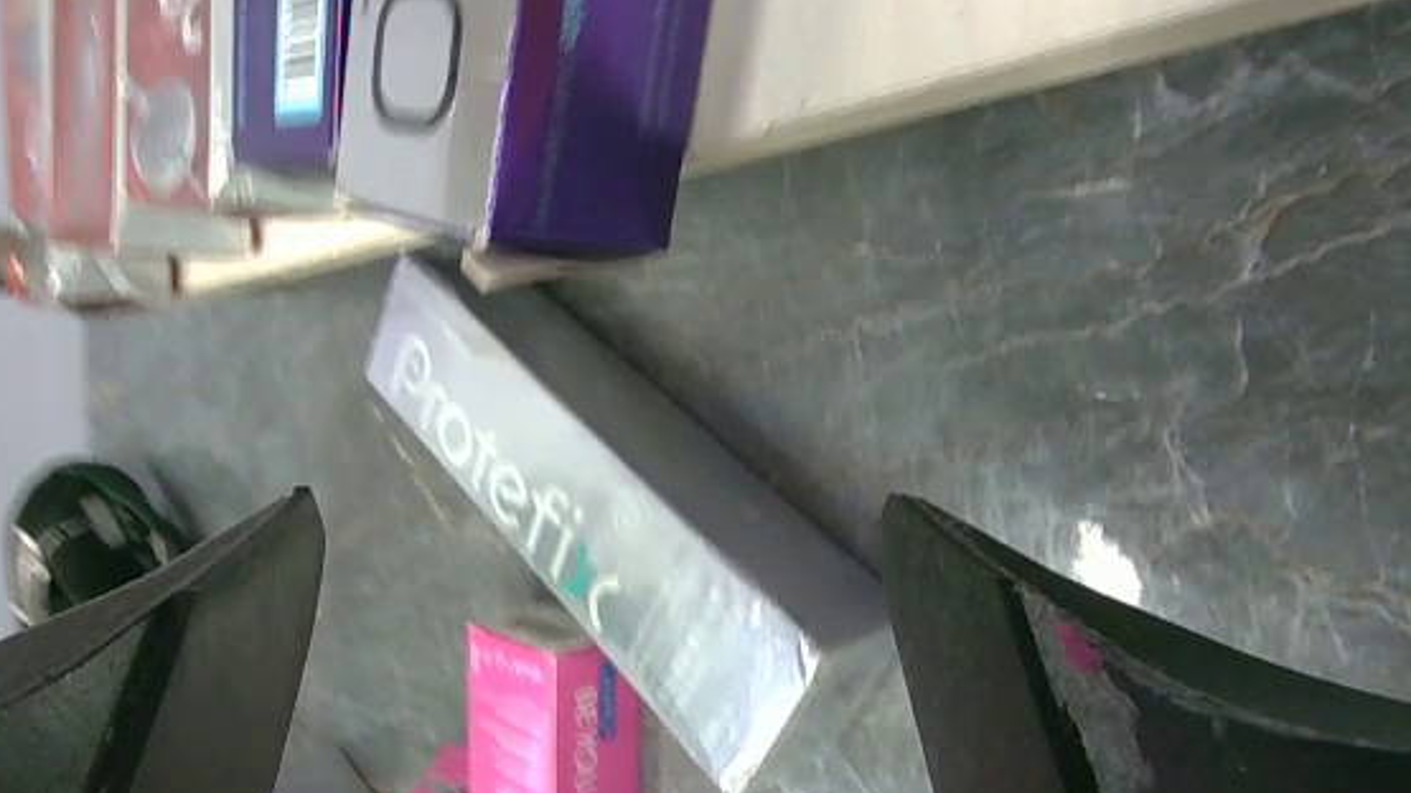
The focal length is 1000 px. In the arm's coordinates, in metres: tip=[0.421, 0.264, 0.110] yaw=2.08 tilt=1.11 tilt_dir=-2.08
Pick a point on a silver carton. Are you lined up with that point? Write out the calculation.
Silver carton: pixel (596, 509)
Spot straight below the gripper: (921, 477)
Error right in the image ≈ -0.062 m
Error up in the image ≈ -0.008 m
Image right, in the arm's axes = (cos(yaw), sin(yaw)) = (cos(2.08), sin(2.08)) = (-0.487, 0.873)
Image up, in the arm's axes = (-sin(yaw), cos(yaw)) = (-0.873, -0.487)
Move = error right · image right + error up · image up = -0.062 · (-0.487, 0.873) + (-0.008) · (-0.873, -0.487) = (0.037, -0.050) m
New position = tip + move = (0.421, 0.264) + (0.037, -0.050) = (0.458, 0.214) m
Length of the move = √(0.037² + (-0.050)²) = 0.062 m
Lined up (within 0.02 m)? 0.062 ≥ 0.02, so no
